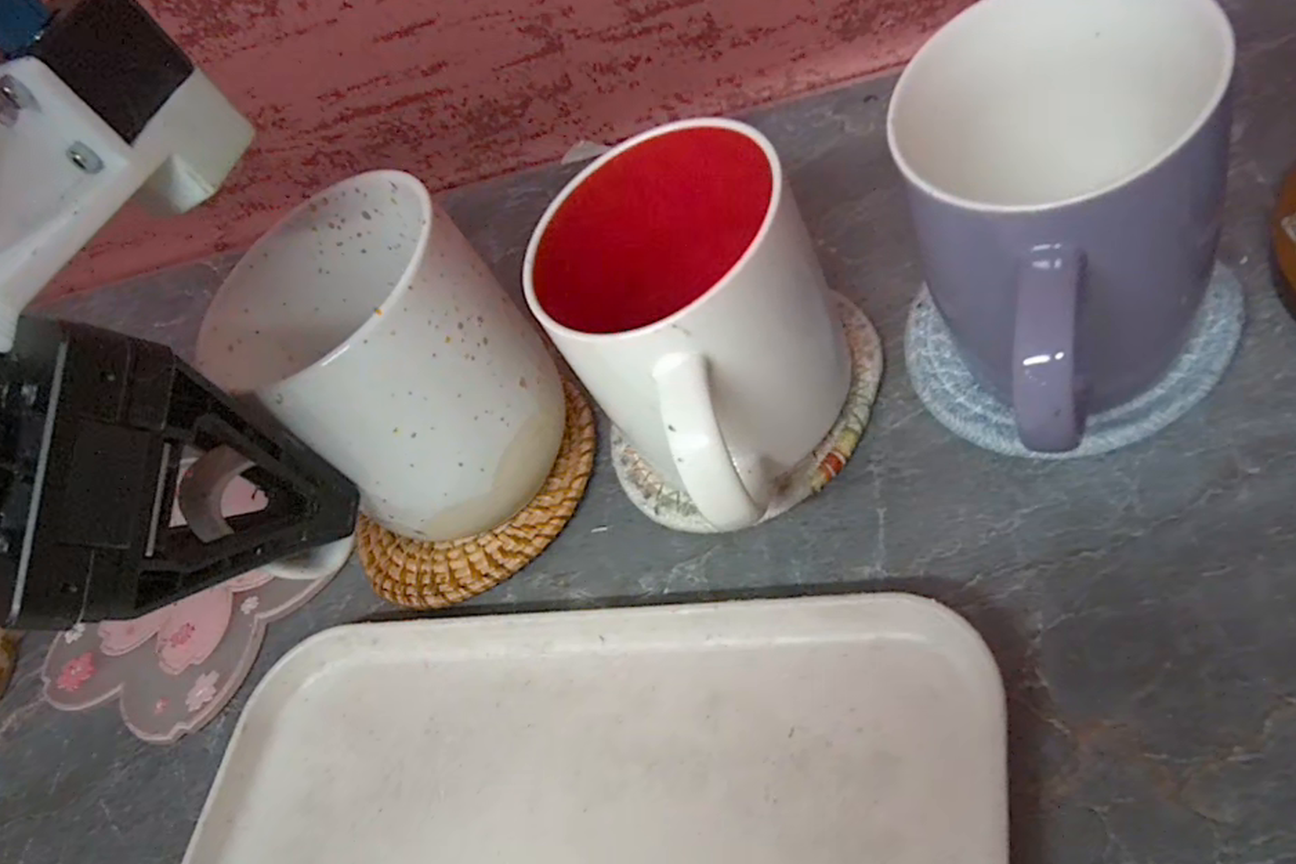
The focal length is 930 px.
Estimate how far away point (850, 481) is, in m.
0.316
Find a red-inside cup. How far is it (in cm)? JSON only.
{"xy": [658, 220], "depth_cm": 31.0}
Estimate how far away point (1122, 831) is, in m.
0.236
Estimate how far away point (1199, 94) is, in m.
0.242
